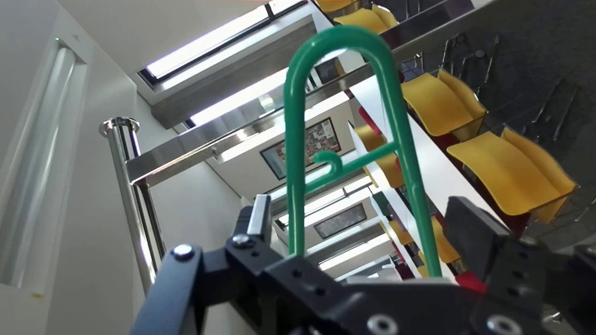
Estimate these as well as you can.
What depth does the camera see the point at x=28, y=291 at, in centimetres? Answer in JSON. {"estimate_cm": 104.6}
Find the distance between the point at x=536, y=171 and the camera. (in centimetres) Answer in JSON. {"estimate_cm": 150.5}
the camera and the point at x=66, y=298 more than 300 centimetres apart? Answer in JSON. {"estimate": false}
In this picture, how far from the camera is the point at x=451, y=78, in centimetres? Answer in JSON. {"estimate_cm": 200.5}
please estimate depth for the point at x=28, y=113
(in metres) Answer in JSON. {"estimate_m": 1.416}
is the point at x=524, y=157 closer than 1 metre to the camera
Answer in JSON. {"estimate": false}
